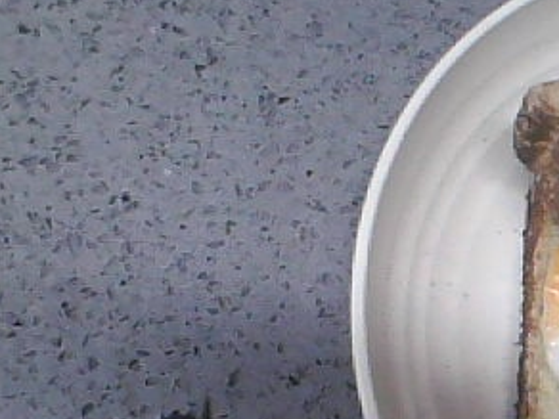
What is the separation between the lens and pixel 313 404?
8.37 inches

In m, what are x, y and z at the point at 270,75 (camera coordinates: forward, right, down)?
(0.246, -0.002, -0.034)

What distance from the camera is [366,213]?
0.201m

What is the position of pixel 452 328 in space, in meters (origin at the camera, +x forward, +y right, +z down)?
(0.213, 0.040, 0.027)

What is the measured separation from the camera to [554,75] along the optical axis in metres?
0.234

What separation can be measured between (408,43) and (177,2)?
0.061m

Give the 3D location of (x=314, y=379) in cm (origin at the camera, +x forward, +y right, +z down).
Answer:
(21.5, 0.8, 3.9)

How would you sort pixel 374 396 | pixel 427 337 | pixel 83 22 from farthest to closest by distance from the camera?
pixel 83 22, pixel 427 337, pixel 374 396

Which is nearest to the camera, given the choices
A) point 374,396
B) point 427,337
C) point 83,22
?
point 374,396

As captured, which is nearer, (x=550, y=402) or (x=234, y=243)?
(x=550, y=402)

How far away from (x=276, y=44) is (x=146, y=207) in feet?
0.182

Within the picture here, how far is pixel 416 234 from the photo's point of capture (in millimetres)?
216

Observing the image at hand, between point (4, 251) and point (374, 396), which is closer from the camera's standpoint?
point (374, 396)

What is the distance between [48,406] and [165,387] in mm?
25

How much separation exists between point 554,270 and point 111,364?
0.330 ft

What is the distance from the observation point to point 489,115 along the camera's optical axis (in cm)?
22.9

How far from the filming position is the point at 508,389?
0.686 feet

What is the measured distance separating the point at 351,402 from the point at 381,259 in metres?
0.035

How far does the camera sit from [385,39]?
251 millimetres

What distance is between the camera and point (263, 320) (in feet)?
0.723

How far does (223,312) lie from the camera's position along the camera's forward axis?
0.221m

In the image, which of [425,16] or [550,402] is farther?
[425,16]

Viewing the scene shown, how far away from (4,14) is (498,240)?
0.449 ft
